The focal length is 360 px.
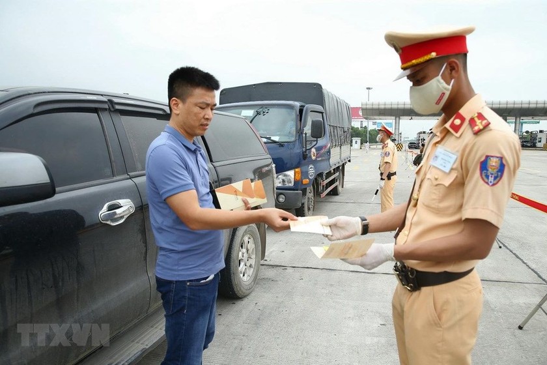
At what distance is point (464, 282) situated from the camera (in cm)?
147

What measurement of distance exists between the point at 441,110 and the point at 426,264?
662 millimetres

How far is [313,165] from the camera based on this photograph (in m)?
6.92

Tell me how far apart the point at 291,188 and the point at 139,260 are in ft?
13.7

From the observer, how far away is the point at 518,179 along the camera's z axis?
1350 cm

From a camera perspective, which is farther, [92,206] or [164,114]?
[164,114]

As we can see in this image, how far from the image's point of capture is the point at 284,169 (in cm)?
625

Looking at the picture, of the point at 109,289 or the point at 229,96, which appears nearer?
the point at 109,289

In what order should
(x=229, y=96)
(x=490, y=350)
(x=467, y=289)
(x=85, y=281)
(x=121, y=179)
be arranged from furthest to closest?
1. (x=229, y=96)
2. (x=490, y=350)
3. (x=121, y=179)
4. (x=85, y=281)
5. (x=467, y=289)

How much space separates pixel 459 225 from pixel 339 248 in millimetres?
460

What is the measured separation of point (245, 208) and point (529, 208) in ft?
28.1

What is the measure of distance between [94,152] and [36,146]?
14.3 inches

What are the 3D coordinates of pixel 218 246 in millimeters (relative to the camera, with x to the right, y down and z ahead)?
(-293, 338, 1931)

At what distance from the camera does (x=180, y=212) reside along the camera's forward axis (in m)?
1.64

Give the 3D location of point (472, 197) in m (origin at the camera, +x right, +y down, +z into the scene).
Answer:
(0.69, 0.05, 1.27)

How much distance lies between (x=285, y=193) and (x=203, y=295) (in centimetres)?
439

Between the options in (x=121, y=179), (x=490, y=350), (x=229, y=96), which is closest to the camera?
(x=121, y=179)

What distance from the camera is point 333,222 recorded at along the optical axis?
170 centimetres

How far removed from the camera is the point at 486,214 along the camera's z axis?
123cm

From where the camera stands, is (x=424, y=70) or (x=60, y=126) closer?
(x=424, y=70)

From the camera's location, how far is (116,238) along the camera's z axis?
2078mm

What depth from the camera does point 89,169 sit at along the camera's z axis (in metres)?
2.10

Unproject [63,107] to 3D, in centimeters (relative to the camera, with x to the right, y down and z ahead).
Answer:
(-118, -42, 204)
